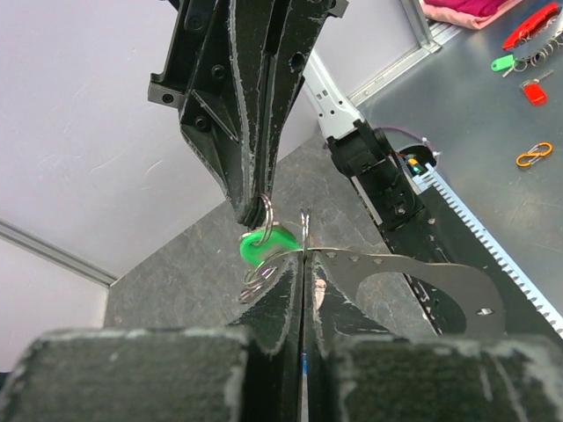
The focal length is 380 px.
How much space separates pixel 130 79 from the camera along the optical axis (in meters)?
0.777

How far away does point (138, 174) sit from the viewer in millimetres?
914

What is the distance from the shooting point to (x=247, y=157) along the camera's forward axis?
0.171 meters

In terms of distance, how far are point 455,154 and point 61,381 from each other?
2.191 feet

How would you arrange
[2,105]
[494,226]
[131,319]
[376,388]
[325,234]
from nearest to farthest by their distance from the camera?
[376,388] → [494,226] → [325,234] → [2,105] → [131,319]

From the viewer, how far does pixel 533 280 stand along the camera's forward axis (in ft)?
1.440

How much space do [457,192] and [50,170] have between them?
836 mm

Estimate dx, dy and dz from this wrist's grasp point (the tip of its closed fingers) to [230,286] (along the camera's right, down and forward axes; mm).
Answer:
(-110, 131, 619)

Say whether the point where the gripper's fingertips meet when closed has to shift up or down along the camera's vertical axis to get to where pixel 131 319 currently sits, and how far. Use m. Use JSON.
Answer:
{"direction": "down", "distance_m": 0.234}

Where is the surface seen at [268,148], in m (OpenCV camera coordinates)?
(-0.005, -0.029, 0.175)

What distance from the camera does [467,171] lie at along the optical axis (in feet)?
1.905

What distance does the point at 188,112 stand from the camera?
0.211m

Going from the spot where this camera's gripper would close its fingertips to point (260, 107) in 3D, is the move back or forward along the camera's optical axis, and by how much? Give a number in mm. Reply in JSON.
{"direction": "forward", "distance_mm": 27}

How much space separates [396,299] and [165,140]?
610 mm

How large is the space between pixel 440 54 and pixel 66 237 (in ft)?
3.223

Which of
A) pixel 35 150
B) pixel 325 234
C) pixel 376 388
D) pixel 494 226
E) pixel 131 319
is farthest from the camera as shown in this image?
pixel 131 319

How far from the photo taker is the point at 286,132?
0.894 m

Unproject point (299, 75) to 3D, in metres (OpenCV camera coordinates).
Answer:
(0.009, -0.067, 0.186)

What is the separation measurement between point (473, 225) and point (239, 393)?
1.858 feet

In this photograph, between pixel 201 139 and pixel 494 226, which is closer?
pixel 201 139

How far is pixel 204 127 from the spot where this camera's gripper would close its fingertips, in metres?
0.105

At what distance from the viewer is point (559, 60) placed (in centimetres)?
59.2

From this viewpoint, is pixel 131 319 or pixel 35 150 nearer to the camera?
pixel 35 150

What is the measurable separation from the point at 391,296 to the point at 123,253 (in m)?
0.778

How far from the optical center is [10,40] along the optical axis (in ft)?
2.299

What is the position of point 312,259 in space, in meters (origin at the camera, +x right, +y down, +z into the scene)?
(0.011, 0.017, 0.135)

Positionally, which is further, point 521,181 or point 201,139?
point 521,181
